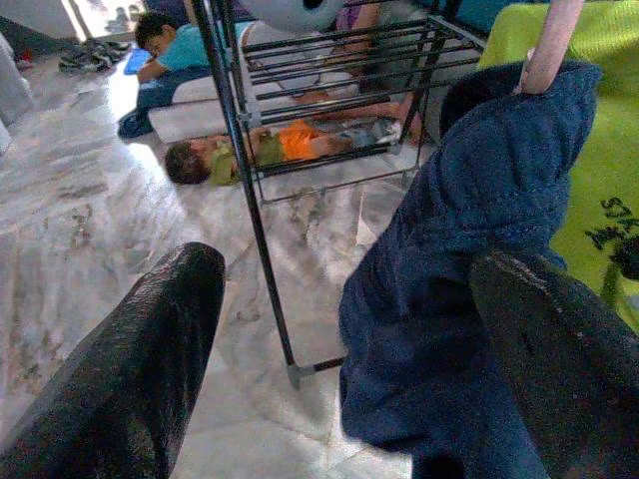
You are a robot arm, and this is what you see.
Quick one: depth of the spot at pixel 224,236?
(a) 684mm
(b) 1105mm
-> b
dist the spot at pixel 304,403 to the spot at pixel 58,220?
(a) 439mm
(b) 941mm
-> b
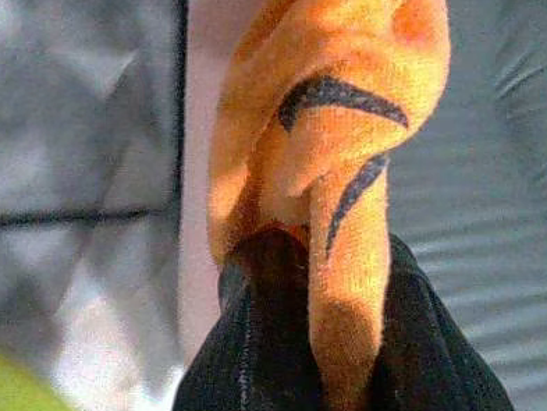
Quick one: depth of the spot at pixel 519,135?
(a) 252mm
(b) 574mm
(c) 167mm
(d) 381mm
-> b
dist the spot at pixel 57,290 to the spot at pixel 157,347?
(a) 82mm
(b) 174mm
(c) 39mm
-> b
